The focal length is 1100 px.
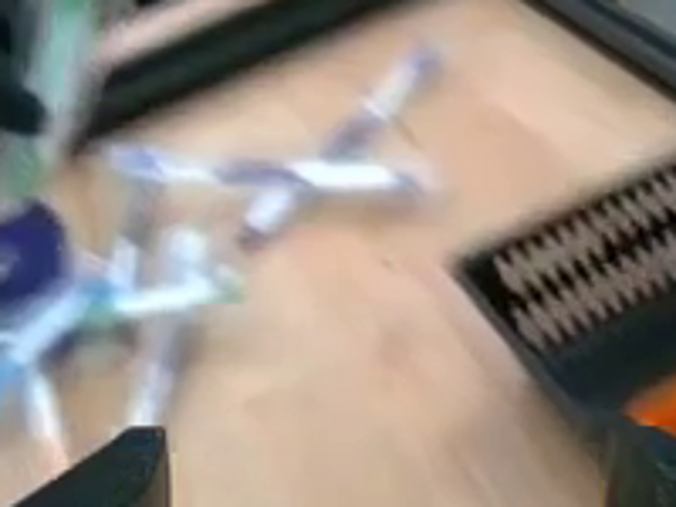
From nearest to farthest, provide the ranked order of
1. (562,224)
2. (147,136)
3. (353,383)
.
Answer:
(562,224), (353,383), (147,136)

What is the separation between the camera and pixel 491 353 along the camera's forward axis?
1.498 feet

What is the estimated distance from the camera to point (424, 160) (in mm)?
588

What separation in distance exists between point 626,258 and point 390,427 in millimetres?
114

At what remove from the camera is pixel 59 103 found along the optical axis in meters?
0.277

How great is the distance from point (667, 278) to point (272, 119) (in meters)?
0.303

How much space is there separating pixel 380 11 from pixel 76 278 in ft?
0.960

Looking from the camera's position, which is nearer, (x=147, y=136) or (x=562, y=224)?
(x=562, y=224)

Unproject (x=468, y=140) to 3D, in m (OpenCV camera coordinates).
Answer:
(0.068, -0.060, 0.594)

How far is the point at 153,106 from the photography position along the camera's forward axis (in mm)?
730

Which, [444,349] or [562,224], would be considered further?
[444,349]

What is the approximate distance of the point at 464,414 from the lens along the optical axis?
434 mm

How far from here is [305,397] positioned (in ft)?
1.536

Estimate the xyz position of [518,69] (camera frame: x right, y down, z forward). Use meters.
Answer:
(0.102, -0.105, 0.637)

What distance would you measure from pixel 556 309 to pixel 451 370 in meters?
0.050

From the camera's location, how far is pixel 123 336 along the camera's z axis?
0.542 meters

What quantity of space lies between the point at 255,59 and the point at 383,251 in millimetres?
253

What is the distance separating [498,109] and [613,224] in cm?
18.8

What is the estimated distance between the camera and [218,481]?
0.443 meters

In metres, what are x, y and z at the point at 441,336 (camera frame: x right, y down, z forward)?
(0.043, 0.036, 0.473)

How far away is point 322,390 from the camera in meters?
0.469

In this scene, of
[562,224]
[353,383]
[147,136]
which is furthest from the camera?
[147,136]
